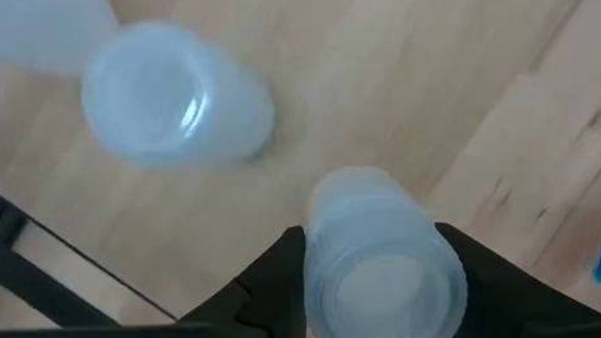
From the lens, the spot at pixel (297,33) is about 292 mm away.
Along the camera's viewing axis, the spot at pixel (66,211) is 161 mm out.
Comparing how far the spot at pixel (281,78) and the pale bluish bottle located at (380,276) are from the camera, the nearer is the pale bluish bottle located at (380,276).
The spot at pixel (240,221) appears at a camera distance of 154 mm.
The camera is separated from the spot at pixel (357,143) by 292 mm.
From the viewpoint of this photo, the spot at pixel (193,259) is 157 mm away.
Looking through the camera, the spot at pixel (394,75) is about 286 mm away.
